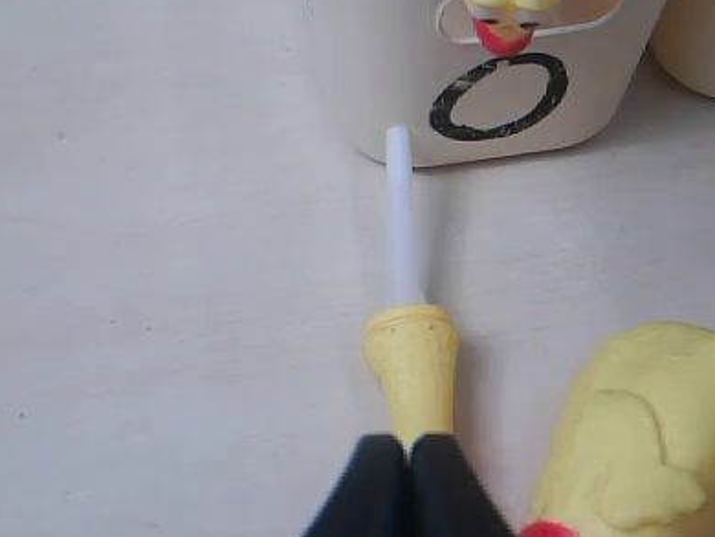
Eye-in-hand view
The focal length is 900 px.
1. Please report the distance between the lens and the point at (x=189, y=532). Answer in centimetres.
35.3 centimetres
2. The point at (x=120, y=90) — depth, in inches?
19.1 inches
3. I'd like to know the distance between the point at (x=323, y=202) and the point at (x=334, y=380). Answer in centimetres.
9.7 centimetres
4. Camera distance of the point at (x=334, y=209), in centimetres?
44.2 centimetres
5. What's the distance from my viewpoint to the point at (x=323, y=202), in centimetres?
44.4 centimetres
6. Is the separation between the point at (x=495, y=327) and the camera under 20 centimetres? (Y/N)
N
